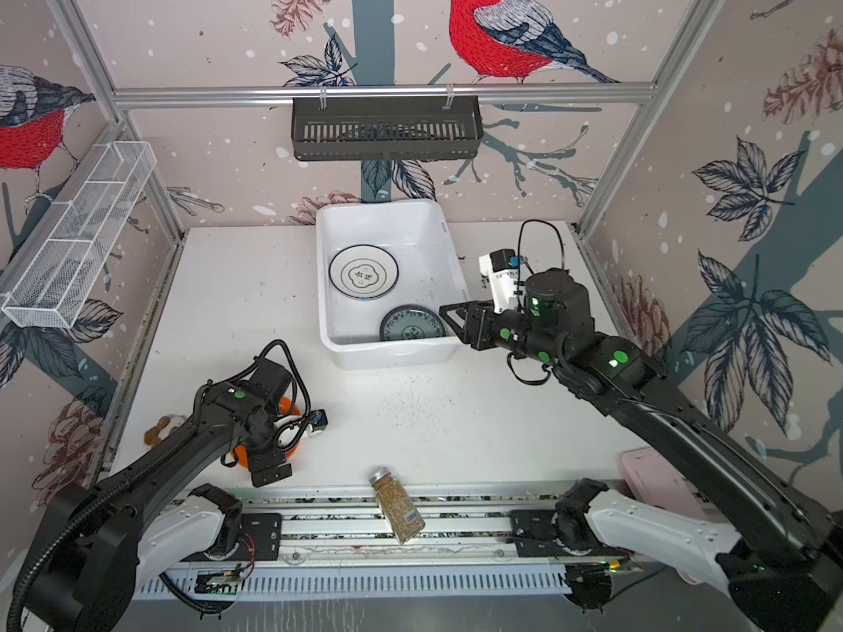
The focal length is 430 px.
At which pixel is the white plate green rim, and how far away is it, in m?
(358, 271), 1.111 m
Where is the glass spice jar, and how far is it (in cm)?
(406, 521), 72.3 cm
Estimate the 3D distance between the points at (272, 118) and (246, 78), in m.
0.113
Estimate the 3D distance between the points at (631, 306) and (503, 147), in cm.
50.9
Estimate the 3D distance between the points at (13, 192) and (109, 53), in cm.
37.7
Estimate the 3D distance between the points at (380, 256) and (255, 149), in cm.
42.1
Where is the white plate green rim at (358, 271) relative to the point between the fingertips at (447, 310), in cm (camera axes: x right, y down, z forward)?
-14.9, -6.0, 40.0
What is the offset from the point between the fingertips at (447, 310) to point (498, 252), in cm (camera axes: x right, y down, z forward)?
5.5, -9.4, -8.9
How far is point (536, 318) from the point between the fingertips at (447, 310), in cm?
18.9
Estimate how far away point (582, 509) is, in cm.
64.4
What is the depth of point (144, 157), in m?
0.897
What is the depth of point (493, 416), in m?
0.888
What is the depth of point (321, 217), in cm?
107.6
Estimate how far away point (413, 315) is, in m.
1.027
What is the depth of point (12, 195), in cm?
70.9
